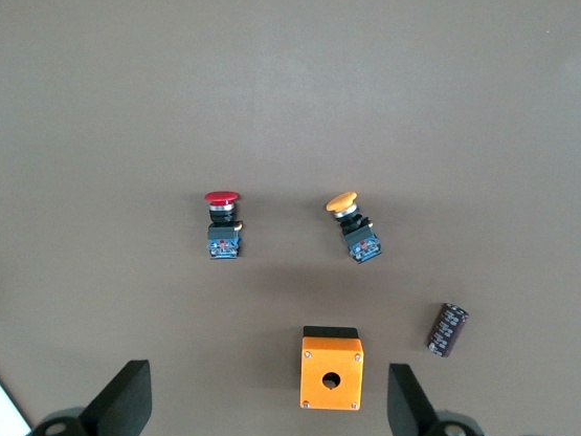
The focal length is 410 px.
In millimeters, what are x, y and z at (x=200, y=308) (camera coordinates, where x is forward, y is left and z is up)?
(527, 117, -118)

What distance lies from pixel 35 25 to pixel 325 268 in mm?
442

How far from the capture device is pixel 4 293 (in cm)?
53.7

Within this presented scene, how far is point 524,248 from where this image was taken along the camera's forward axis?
0.492 m

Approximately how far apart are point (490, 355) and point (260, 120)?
42.3 cm

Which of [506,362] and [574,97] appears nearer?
[574,97]

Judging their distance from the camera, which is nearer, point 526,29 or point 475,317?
point 526,29

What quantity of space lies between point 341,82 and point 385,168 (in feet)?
0.367

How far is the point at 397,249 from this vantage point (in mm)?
500

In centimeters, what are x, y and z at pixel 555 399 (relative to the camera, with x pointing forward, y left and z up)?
(52.8, -35.7, -24.5)

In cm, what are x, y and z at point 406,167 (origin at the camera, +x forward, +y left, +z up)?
(48.0, -13.8, 6.0)

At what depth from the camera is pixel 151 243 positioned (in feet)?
1.685

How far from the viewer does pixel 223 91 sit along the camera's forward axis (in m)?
0.474

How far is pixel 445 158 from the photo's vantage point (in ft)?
1.561

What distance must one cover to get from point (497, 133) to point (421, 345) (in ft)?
0.919

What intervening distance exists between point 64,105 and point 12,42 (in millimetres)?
88

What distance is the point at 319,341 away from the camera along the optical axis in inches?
19.34

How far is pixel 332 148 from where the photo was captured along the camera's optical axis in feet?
1.575

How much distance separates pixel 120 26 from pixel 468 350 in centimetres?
58.2

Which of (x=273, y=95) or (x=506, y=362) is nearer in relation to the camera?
(x=273, y=95)

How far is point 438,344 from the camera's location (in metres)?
0.502
